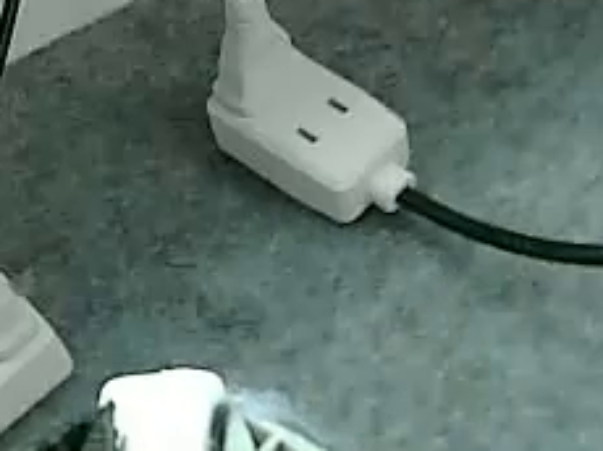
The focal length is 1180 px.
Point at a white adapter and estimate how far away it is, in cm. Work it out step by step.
Pixel: (287, 116)
Edges: (221, 43), (385, 209)
Size in the image = sqrt((385 - 221)^2 + (209 - 43)^2) = 233 px
Physical size: about 6.0 cm
Depth = focal length * physical size / size in the image = 1180 * 6.0 / 233 = 30.4 cm
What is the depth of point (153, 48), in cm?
35.4
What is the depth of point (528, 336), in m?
0.278
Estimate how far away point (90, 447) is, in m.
0.125
